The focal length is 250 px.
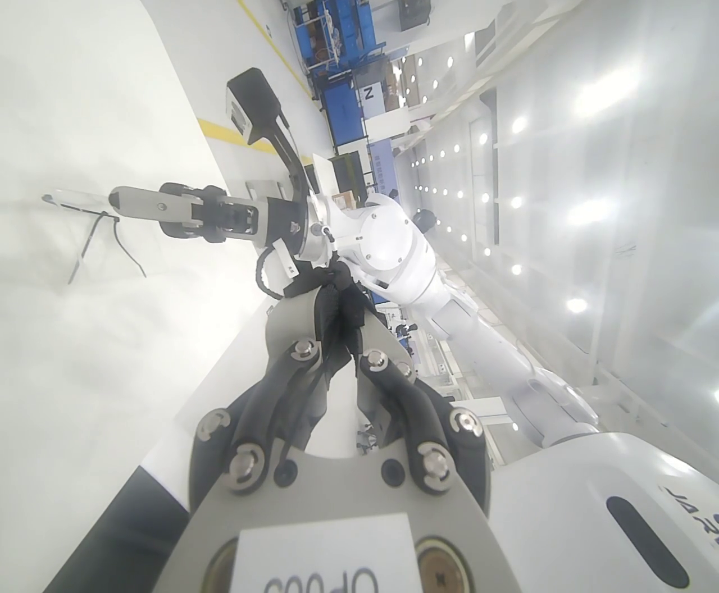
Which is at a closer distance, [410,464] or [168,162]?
[410,464]

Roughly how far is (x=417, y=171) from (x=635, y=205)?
153.79 inches

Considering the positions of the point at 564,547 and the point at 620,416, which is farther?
the point at 620,416

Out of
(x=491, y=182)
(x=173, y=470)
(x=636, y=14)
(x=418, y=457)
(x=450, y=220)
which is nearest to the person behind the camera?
(x=418, y=457)

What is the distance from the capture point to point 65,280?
0.259 metres

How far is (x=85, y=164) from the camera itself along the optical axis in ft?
0.980

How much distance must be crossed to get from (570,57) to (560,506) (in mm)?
5655

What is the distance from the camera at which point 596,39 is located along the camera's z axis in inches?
127.07

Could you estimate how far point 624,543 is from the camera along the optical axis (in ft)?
0.858

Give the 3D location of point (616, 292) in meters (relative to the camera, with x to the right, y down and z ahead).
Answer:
(3.920, -0.026, 3.629)

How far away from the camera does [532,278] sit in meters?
4.956

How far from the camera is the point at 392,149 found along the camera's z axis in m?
5.725

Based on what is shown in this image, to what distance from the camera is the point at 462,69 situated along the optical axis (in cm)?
514.7

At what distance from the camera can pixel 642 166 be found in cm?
305.2

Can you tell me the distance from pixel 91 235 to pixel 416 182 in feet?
21.960

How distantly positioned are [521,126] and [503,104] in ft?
2.123

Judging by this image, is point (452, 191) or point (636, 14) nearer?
point (636, 14)

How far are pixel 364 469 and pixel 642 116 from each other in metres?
5.032

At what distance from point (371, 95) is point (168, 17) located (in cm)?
461.9

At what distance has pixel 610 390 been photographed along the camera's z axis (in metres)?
4.006

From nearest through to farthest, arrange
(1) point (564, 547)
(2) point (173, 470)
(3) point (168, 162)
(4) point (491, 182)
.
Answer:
(1) point (564, 547), (3) point (168, 162), (2) point (173, 470), (4) point (491, 182)

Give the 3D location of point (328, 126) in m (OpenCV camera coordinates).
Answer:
(-0.355, -3.535, 5.256)

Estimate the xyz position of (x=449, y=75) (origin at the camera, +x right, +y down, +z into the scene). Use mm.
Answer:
(2227, -4697, 5374)
